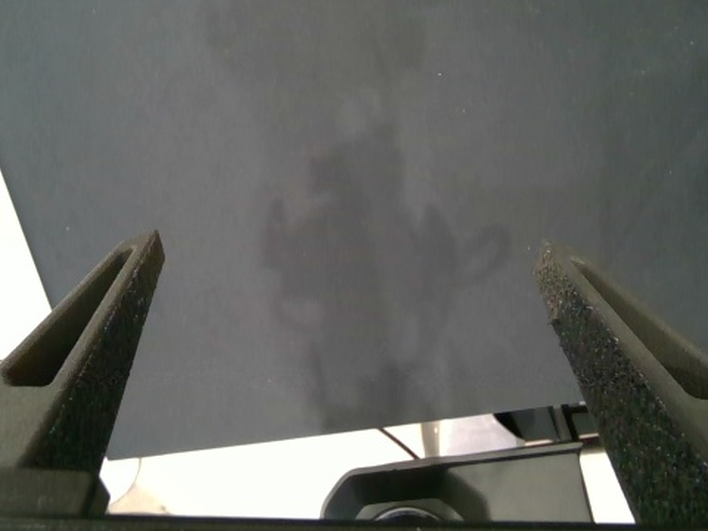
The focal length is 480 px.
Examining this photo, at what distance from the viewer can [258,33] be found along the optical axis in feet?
1.018

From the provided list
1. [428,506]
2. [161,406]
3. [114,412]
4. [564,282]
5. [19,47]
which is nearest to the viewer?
[114,412]

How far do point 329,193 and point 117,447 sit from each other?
28.4 centimetres

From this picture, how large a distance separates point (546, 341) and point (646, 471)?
29.6cm

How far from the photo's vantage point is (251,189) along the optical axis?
33.6 cm

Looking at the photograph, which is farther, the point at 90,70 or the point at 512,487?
the point at 512,487

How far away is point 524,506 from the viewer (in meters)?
0.431

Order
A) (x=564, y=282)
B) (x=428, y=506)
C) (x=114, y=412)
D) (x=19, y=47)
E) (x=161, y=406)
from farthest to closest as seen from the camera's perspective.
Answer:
(x=428, y=506), (x=161, y=406), (x=19, y=47), (x=564, y=282), (x=114, y=412)

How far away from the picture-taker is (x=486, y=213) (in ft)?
1.123

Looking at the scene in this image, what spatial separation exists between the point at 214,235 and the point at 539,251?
23.2 cm

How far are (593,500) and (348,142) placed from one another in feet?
1.213

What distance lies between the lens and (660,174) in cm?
33.7

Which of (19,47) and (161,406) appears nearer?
(19,47)

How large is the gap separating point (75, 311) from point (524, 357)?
33.9 cm

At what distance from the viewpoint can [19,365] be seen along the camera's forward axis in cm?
7.5

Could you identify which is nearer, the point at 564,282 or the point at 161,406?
the point at 564,282

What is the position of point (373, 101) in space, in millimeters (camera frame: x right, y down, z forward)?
(12, -110, 322)

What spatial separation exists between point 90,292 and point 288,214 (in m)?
0.251

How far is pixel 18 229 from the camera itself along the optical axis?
0.343 meters

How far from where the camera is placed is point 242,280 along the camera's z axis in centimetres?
35.4

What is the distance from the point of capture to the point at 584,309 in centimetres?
10.5

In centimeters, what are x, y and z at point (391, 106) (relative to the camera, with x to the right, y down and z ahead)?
(2.4, -10.6, 32.3)

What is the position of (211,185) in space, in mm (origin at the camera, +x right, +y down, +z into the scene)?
(-102, -58, 335)
